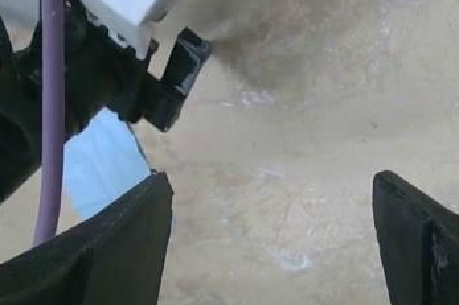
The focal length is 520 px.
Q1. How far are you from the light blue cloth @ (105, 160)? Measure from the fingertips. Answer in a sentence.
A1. The light blue cloth is 16.3 inches away.

